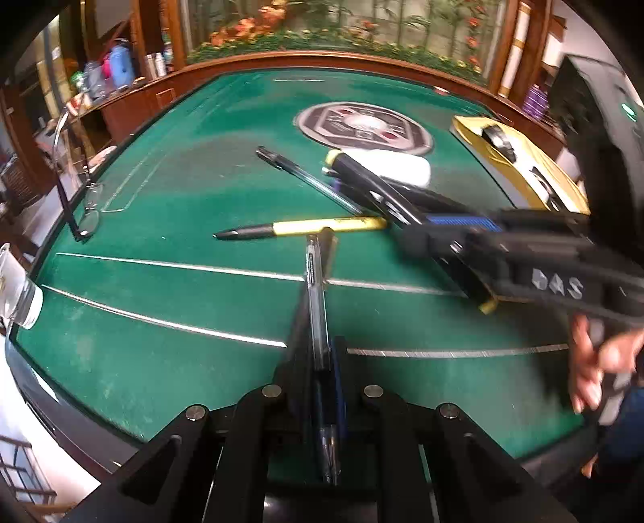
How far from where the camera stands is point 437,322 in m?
0.149

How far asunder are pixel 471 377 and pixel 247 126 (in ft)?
1.220

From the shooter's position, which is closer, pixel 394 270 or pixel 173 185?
pixel 394 270

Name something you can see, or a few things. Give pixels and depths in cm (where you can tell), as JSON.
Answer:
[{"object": "green table", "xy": [161, 322], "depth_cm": 14.1}, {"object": "yellow-and-black pen", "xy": [306, 228], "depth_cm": 17.7}, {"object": "clear gel pen", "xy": [317, 306]}, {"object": "yellow box", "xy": [519, 161]}]

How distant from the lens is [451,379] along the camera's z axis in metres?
0.129

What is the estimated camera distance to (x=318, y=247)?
0.164 metres

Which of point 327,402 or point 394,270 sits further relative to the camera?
point 394,270

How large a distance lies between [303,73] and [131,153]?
479 mm

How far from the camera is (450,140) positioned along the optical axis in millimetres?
300

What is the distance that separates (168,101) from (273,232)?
5.097 feet

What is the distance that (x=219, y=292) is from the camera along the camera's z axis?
155 millimetres

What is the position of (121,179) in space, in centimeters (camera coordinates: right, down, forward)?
(-26.2, -13.1, 23.2)

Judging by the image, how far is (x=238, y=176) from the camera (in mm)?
220

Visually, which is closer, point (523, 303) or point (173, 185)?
point (523, 303)

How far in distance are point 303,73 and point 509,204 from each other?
58.7 cm

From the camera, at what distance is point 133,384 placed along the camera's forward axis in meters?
0.116

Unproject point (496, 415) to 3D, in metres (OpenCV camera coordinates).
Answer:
(0.118, 0.092, 0.113)

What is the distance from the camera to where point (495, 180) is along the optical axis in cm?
25.4
